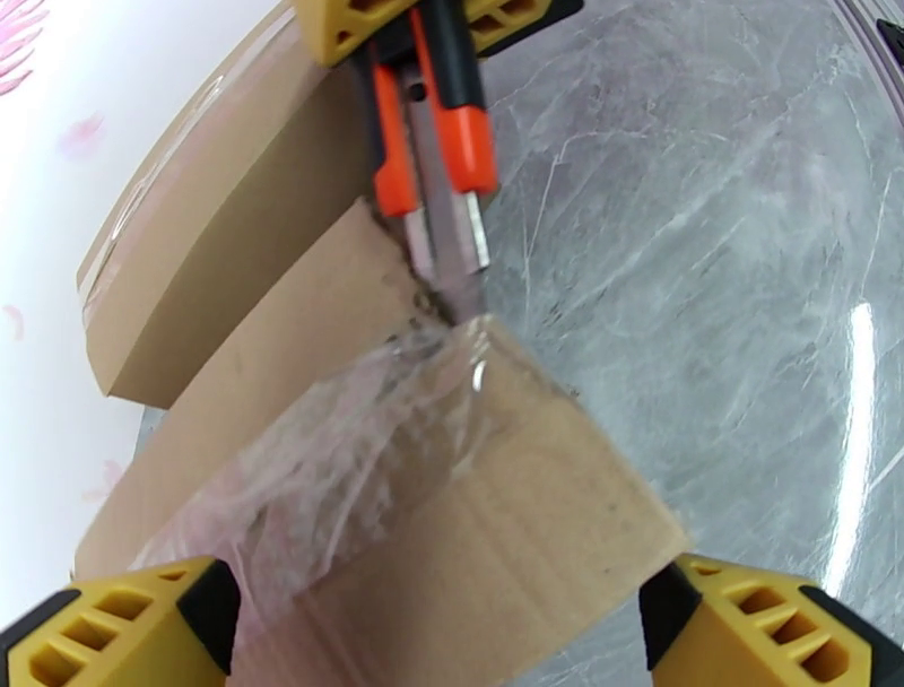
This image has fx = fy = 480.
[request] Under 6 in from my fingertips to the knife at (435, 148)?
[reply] Yes
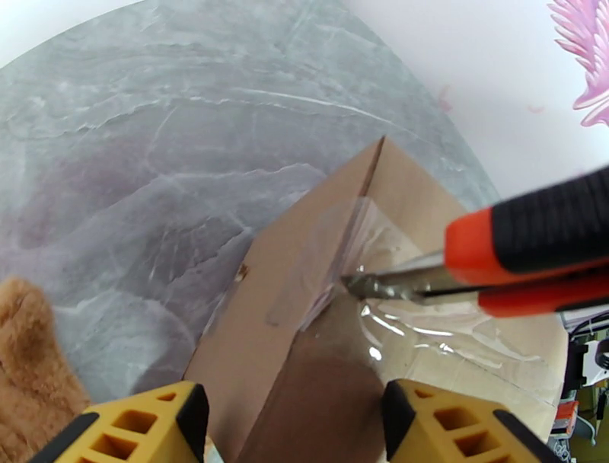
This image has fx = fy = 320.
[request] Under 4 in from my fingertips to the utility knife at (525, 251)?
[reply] Yes
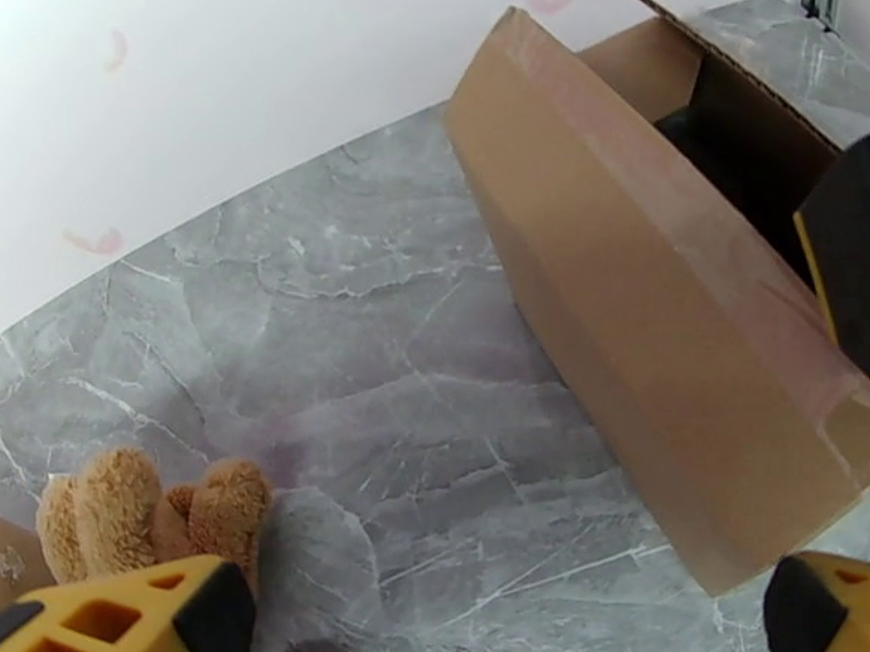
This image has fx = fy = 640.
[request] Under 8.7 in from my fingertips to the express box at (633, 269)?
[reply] Yes
